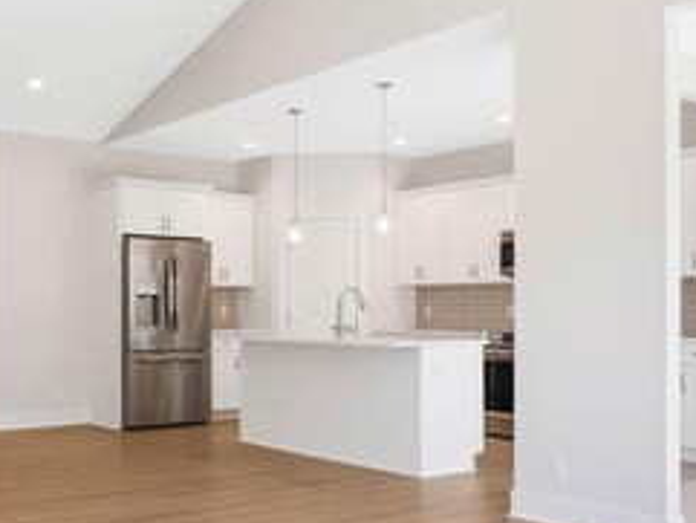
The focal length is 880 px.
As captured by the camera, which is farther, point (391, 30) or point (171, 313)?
point (171, 313)

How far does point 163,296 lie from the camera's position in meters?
8.58

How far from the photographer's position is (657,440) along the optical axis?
4.40 metres

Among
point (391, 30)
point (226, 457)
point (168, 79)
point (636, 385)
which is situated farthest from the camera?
point (168, 79)

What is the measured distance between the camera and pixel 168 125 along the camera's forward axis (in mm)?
8099

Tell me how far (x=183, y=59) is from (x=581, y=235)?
170 inches

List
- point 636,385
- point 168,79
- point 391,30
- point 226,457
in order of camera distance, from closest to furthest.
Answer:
point 636,385, point 391,30, point 226,457, point 168,79

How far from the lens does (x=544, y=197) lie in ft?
16.1

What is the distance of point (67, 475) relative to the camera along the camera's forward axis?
5932 millimetres

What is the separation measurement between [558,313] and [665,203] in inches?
31.1

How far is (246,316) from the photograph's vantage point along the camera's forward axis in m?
9.93

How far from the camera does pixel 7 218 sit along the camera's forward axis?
825cm

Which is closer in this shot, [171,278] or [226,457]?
[226,457]

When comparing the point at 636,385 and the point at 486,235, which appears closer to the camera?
the point at 636,385

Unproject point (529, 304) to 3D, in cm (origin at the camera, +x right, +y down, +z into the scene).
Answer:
(97, 24, 496)

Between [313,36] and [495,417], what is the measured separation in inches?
154

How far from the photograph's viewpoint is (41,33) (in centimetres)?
681

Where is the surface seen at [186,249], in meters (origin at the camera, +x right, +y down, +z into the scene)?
(-1.66, -0.11, 8.75)

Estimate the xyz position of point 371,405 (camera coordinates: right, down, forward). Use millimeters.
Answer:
(142, 1048, 6349)

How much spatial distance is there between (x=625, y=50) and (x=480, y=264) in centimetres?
437

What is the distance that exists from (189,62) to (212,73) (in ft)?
1.45

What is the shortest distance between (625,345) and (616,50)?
1485mm

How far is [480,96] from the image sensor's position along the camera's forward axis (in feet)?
23.7
